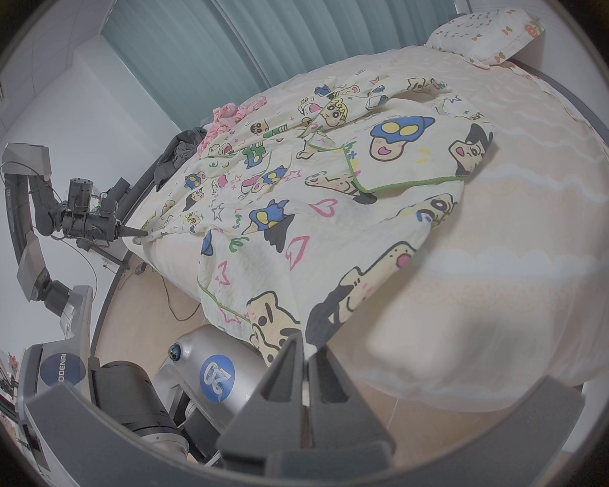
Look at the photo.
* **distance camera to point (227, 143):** 34.5 cm
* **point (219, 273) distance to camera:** 13.8 cm
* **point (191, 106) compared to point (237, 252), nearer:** point (237, 252)
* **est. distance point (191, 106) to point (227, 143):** 225.9 cm
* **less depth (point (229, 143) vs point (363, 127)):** point (363, 127)
